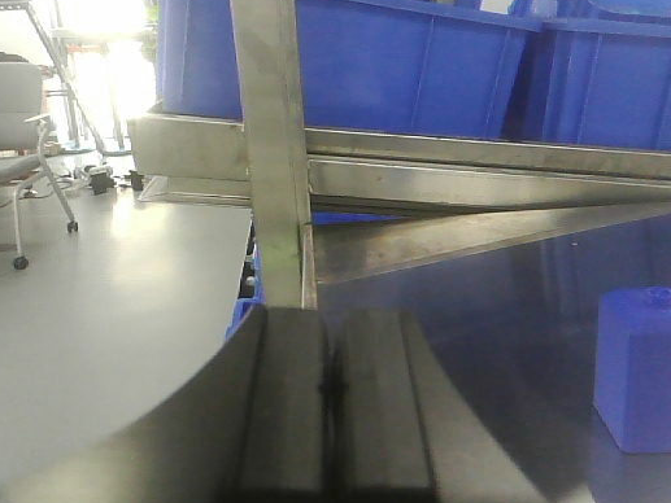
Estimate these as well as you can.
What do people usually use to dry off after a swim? A towel
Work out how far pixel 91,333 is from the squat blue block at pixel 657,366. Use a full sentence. The distance of pixel 91,333 from the squat blue block at pixel 657,366 is about 180.3 cm.
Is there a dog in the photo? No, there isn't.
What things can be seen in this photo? There are large blue bins, a metal frame, a small blue block, a chair on wheels and the dark gripper at the bottom.
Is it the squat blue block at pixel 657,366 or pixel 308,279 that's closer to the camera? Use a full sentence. The nearer to the camera, of the squat blue block at pixel 657,366 and pixel 308,279, is the squat blue block at pixel 657,366.
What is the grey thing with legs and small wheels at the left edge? A chair
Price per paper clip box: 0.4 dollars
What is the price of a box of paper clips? 0.4 dollars
